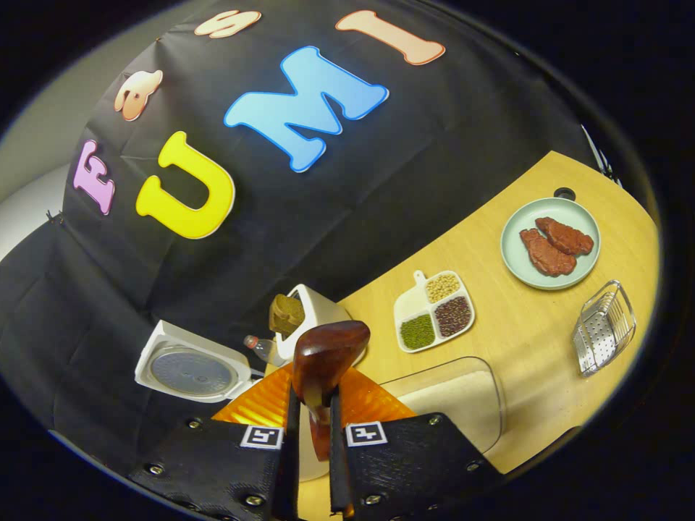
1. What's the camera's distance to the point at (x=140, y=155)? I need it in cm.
42.8 centimetres
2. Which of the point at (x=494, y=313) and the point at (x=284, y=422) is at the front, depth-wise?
the point at (x=284, y=422)
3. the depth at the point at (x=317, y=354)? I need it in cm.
8.0 centimetres
